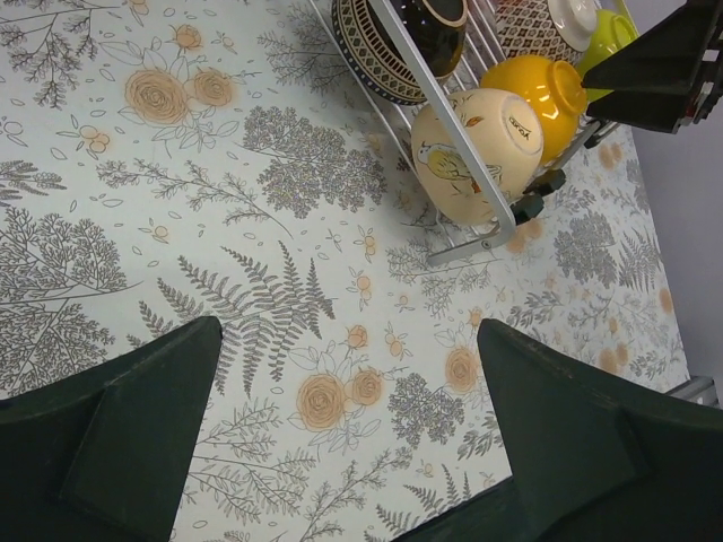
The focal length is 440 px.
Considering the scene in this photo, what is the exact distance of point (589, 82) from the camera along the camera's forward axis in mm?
374

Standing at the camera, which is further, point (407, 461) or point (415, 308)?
point (415, 308)

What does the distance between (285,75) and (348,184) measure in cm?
10.0

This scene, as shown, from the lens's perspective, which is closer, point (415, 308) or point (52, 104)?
point (52, 104)

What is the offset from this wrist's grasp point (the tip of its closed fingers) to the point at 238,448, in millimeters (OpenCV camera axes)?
(-71, 93, 132)

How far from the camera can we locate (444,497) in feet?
1.199

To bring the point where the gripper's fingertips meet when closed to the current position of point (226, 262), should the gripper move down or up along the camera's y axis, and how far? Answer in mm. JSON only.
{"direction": "up", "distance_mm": 26}

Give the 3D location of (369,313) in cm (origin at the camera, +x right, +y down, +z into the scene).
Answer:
(1.4, 3.1, 35.6)

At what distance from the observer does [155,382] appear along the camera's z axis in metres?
0.102

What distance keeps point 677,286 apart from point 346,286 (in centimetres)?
64.3

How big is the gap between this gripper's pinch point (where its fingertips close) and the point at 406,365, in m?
0.230

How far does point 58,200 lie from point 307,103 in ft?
0.646

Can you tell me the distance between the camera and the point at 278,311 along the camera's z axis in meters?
0.313

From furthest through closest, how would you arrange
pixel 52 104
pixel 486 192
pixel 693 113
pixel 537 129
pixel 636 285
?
pixel 636 285 > pixel 693 113 > pixel 537 129 > pixel 486 192 > pixel 52 104

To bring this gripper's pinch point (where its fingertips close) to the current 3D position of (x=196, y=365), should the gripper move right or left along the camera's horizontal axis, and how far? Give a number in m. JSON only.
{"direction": "left", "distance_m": 0.044}

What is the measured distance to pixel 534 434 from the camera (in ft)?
0.343

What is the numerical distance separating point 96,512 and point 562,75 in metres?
0.452

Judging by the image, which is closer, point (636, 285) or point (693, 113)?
point (693, 113)

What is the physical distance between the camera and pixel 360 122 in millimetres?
388

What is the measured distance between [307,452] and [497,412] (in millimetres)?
206

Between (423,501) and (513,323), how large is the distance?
19.9 cm

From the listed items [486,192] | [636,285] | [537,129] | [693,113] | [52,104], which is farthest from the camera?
[636,285]

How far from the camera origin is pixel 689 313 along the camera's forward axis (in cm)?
70.1

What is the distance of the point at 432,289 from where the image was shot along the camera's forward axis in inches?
15.73

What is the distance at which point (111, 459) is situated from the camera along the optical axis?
0.084 m

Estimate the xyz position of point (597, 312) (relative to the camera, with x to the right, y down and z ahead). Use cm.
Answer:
(30.6, 4.6, 55.1)

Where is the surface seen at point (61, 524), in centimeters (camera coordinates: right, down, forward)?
(-4.9, 4.2, 7.3)
